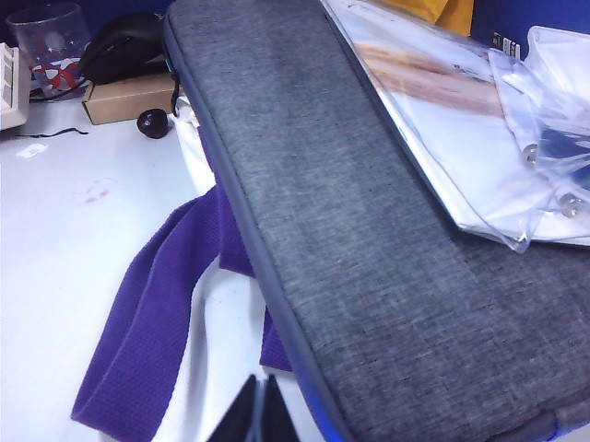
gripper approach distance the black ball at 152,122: 336 mm
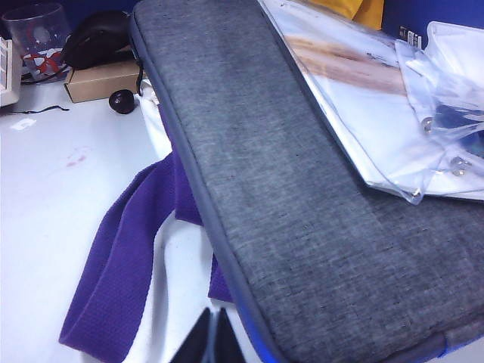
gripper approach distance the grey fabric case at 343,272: 42 mm
